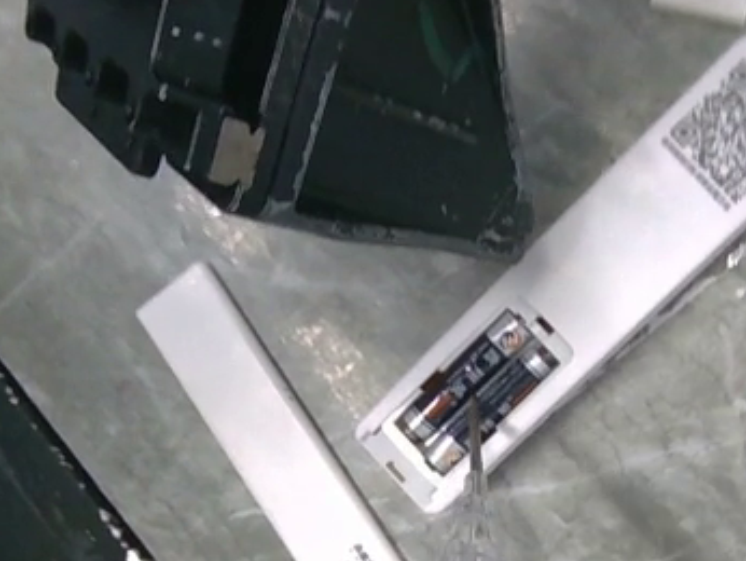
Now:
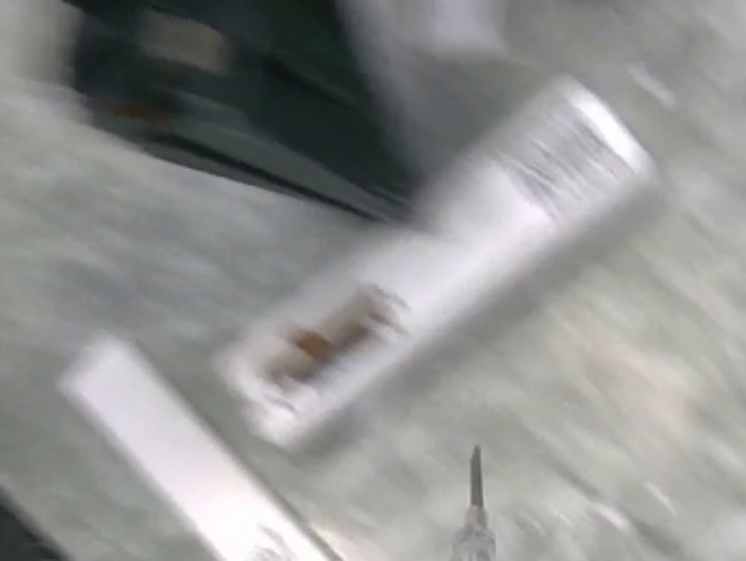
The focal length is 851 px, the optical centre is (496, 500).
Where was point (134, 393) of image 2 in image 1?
[214, 342]
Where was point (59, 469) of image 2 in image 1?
[112, 403]
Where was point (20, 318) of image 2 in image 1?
[78, 203]
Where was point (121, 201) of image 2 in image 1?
hidden
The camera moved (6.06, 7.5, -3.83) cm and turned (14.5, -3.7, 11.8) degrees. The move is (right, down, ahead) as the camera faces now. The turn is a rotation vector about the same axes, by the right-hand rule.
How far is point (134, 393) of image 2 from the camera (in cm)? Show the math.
In image 1: (214, 342)
Lens distortion: small
Corrected for the turn = (214, 342) rotated by (-14.5, 3.7, -11.8) degrees = (272, 613)
Parallax in y = 613 - 393 = 220 px
Pixels from centre = 613 - 500 = 113 px
Depth = (focal length * move down - pixels from centre * move ahead) / parallax = (851 * 7.5 - 113 * (-3.83)) / 220 = (6382.5 - (-432.79)) / 220 = 6815.29 / 220 = 31.0 cm
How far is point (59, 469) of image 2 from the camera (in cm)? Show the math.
In image 1: (112, 403)
Lens distortion: small
Corrected for the turn = (112, 403) rotated by (-14.5, 3.7, -11.8) degrees = (182, 692)
Parallax in y = 692 - 469 = 223 px
Pixels from centre = 692 - 500 = 192 px
Depth = (focal length * move down - pixels from centre * move ahead) / parallax = (851 * 7.5 - 192 * (-3.83)) / 223 = (6382.5 - (-735.36)) / 223 = 7117.86 / 223 = 31.9 cm
